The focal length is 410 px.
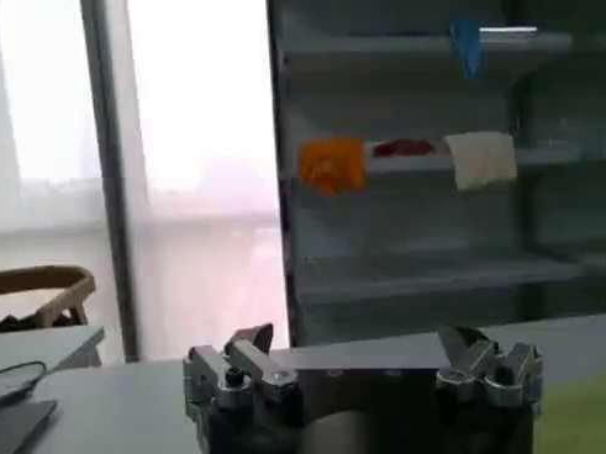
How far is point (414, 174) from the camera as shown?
1514 millimetres

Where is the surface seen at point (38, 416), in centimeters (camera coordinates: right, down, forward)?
(-29.1, 20.9, 46.5)

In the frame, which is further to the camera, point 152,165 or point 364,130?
point 152,165

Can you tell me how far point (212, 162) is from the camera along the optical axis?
170.4cm

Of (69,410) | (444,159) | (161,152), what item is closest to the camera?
(69,410)

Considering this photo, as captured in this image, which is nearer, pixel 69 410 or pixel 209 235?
pixel 69 410

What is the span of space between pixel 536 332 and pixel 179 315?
1.490 metres

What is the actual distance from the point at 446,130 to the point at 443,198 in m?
0.262

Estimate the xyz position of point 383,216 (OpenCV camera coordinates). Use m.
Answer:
(0.306, -0.039, 1.530)

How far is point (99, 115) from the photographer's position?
1.685 m

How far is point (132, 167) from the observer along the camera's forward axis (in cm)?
171.6

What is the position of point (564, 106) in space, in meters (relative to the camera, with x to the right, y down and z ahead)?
(1.024, -0.471, 1.519)

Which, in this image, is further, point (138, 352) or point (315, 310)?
point (138, 352)

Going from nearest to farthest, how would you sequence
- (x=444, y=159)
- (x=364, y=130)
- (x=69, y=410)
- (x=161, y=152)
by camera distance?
(x=69, y=410) < (x=444, y=159) < (x=364, y=130) < (x=161, y=152)

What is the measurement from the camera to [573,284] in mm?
1544

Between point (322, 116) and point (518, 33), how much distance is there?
689mm

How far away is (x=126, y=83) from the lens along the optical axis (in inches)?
66.08

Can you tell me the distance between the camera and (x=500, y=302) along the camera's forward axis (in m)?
1.557

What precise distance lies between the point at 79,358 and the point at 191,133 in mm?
1168

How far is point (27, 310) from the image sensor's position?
5.477ft

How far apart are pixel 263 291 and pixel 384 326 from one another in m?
0.536

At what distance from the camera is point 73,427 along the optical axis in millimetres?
463

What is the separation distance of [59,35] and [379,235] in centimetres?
147.5
